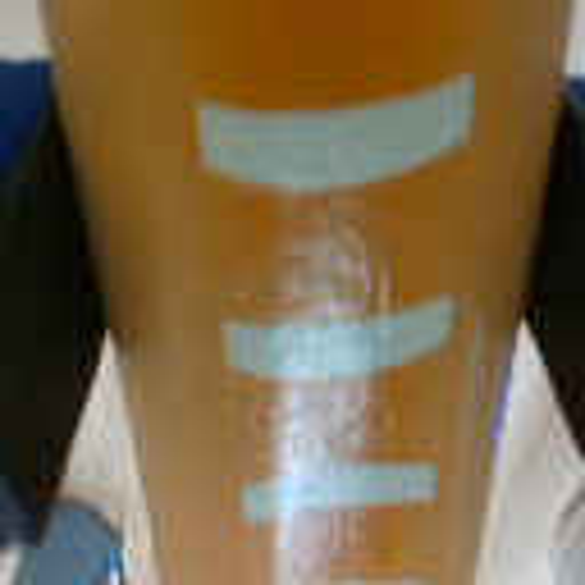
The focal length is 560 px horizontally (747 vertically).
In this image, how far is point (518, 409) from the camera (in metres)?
0.453

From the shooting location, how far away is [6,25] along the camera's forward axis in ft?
1.086

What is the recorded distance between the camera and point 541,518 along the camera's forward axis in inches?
19.73
